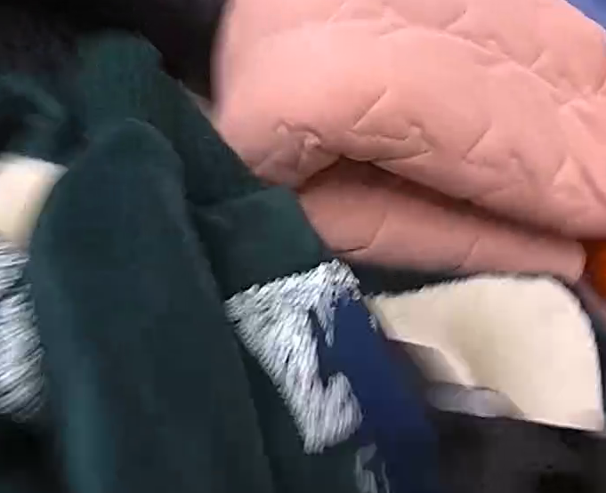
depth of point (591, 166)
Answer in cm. Maybe 23.2 cm.
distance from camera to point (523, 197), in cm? Close to 23.4 cm.
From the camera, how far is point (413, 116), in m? Depth: 0.209 m.
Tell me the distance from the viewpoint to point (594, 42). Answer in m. Its depth is about 0.251 m.
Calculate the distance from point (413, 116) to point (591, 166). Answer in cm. ~9.8 cm
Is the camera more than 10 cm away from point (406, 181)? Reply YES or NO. YES
